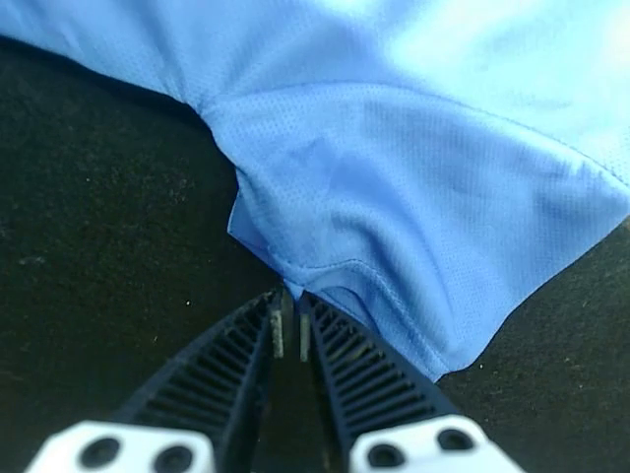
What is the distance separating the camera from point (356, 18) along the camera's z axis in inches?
5.15

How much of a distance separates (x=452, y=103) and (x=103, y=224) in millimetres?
132

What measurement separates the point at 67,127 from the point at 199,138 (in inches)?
1.81

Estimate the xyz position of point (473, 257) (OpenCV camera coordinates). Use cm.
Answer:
(5.7, 1.0, 15.6)

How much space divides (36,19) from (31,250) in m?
0.09

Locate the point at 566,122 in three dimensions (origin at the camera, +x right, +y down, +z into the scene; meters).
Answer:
(0.081, -0.034, 0.142)

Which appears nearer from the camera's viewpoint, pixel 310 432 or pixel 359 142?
pixel 359 142

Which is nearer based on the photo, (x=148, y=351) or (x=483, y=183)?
(x=483, y=183)

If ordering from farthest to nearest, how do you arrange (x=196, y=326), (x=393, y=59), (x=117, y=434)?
(x=196, y=326), (x=393, y=59), (x=117, y=434)

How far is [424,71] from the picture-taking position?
5.39 inches

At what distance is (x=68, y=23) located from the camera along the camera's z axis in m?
0.14

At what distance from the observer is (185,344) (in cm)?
19.2

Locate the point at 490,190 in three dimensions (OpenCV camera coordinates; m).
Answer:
(0.060, -0.013, 0.149)

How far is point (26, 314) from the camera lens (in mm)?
188

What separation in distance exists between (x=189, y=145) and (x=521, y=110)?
0.363 ft

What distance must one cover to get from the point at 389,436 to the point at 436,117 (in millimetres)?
98

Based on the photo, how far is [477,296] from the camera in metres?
0.16

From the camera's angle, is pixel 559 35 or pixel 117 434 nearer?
pixel 117 434

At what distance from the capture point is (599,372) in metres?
0.19

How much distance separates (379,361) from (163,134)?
0.352 ft

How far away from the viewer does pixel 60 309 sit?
0.19 metres

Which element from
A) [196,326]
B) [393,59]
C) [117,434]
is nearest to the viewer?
[117,434]

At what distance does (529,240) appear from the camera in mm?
155
